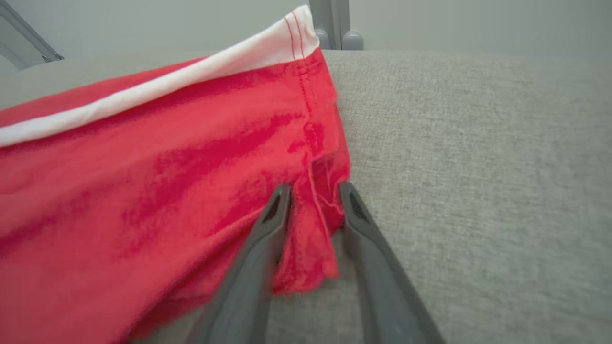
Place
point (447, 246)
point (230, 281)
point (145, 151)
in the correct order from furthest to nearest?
point (145, 151) → point (447, 246) → point (230, 281)

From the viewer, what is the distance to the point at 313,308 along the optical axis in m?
0.078

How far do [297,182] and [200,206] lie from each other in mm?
41

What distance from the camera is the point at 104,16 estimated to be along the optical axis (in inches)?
24.06

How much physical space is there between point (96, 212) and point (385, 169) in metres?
0.127

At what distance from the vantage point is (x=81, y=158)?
0.117 metres

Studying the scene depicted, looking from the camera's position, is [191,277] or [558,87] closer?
[191,277]

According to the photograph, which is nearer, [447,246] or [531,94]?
[447,246]

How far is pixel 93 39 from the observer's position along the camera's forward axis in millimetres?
705

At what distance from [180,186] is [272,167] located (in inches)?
1.61

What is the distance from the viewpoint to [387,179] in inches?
4.06

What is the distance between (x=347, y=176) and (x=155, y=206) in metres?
0.081

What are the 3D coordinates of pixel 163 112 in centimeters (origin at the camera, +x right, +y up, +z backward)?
(-7.9, 3.2, -12.9)

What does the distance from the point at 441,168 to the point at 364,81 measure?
0.254 ft

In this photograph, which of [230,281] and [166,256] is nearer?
[230,281]

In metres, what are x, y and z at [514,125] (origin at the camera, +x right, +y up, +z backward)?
(0.100, 0.022, -0.111)

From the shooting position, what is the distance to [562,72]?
0.131 meters

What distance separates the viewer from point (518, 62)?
0.142 m

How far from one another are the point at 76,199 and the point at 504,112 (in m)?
0.207

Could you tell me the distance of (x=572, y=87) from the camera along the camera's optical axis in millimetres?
122

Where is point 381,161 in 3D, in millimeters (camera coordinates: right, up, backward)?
(35, 5, -110)

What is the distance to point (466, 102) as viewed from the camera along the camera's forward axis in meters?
0.126

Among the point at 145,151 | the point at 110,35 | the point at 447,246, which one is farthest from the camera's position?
the point at 110,35
